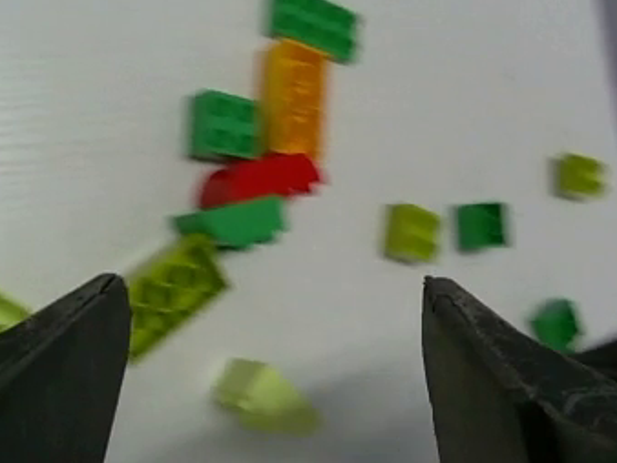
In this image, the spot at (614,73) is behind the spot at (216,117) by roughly 362 millimeters.
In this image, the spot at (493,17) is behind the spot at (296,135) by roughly 161 millimeters.
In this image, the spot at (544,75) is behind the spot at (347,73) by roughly 145 millimeters.
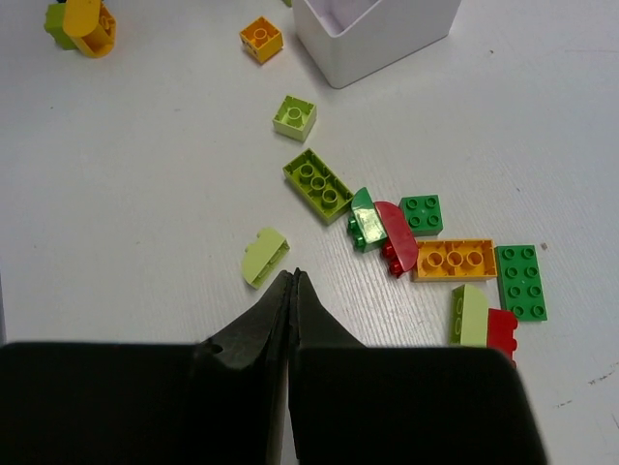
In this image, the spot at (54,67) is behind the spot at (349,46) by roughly 88 millimeters.
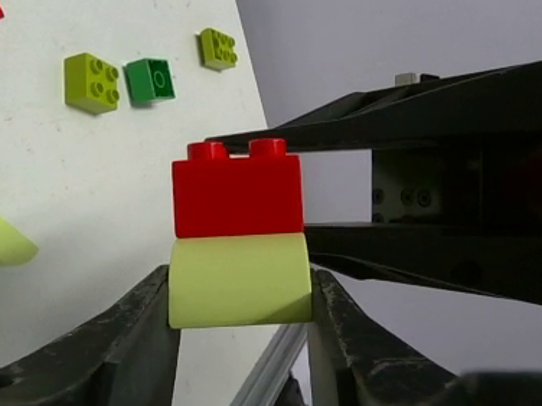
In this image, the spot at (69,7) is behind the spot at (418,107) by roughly 227 millimeters.
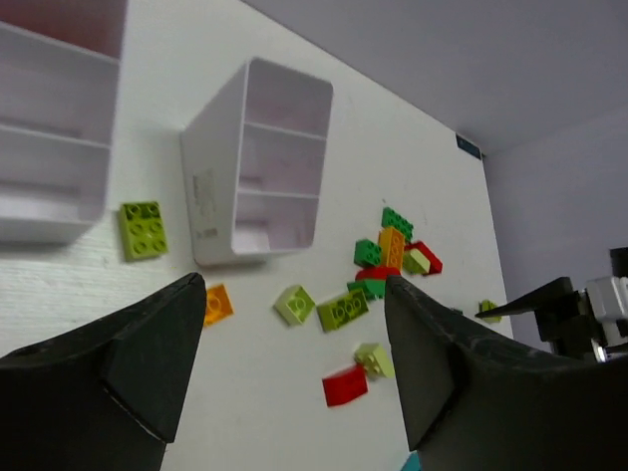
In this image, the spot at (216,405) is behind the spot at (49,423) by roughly 296 millimeters.
